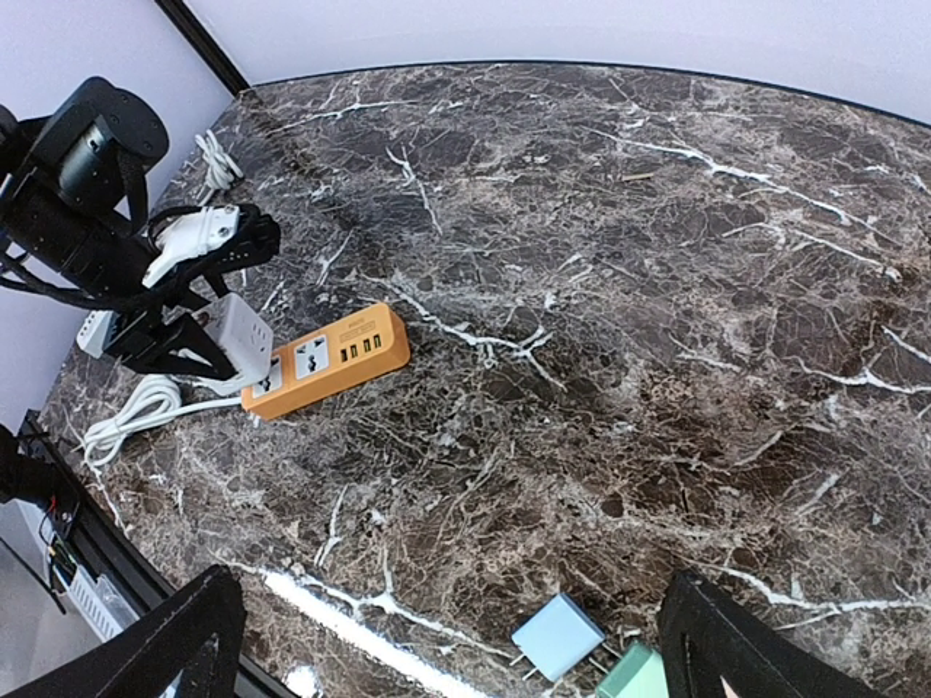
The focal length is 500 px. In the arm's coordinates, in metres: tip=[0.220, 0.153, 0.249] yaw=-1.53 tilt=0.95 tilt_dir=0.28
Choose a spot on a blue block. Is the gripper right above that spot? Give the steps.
Blue block: at (557, 639)
Spot straight below the gripper: (572, 585)
Offset right in the image ≈ -0.008 m
Offset up in the image ≈ -0.034 m
Image right, in the arm's axes = (cos(yaw), sin(yaw)) = (cos(-1.53), sin(-1.53)) = (0.041, -0.999)
Image up, in the arm's axes = (-sin(yaw), cos(yaw)) = (0.999, 0.041)
Move = offset right · image right + offset up · image up = -0.008 · (0.041, -0.999) + (-0.034) · (0.999, 0.041) = (-0.034, 0.007) m
Target = tip + move = (0.220, 0.153) + (-0.034, 0.007) = (0.186, 0.160) m
Distance to move = √((-0.034)² + 0.007²) = 0.035 m
Lined up (within 0.02 m)? 0.035 ≥ 0.02, so no
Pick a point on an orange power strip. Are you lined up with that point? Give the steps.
Orange power strip: at (364, 345)
Spot straight below the gripper: (572, 585)
Offset right in the image ≈ -0.148 m
Offset up in the image ≈ 0.188 m
Image right, in the arm's axes = (cos(yaw), sin(yaw)) = (cos(-1.53), sin(-1.53)) = (0.041, -0.999)
Image up, in the arm's axes = (-sin(yaw), cos(yaw)) = (0.999, 0.041)
Move = offset right · image right + offset up · image up = -0.148 · (0.041, -0.999) + 0.188 · (0.999, 0.041) = (0.182, 0.156) m
Target = tip + move = (0.220, 0.153) + (0.182, 0.156) = (0.402, 0.309) m
Distance to move = √(0.182² + 0.156²) = 0.240 m
Lined up (within 0.02 m)? 0.240 ≥ 0.02, so no
